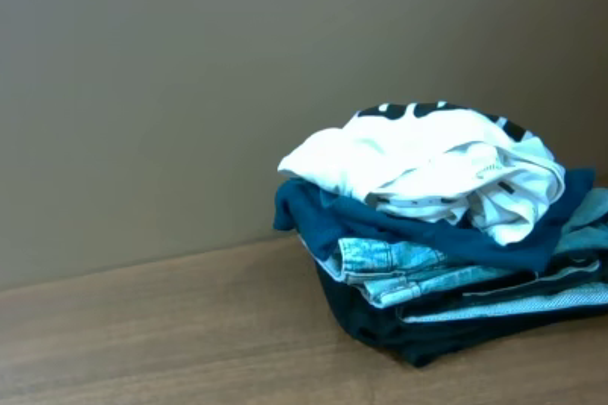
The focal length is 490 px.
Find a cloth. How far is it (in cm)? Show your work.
Position in the image: (428, 161)
Opposite edges: (321, 132), (558, 196)
Span in the image = sqrt((558 - 321)^2 + (196 - 132)^2) = 245 px
Physical span: about 20.7 cm
Distance from the camera = focal length * physical span / span in the image = 490 * 20.7 / 245 = 41.4 cm
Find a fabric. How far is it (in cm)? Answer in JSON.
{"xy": [398, 272], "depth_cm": 40.7}
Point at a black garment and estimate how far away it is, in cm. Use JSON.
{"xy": [420, 342], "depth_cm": 38.8}
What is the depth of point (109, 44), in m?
0.51
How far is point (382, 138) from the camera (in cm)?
42.4
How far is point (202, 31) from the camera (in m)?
0.51
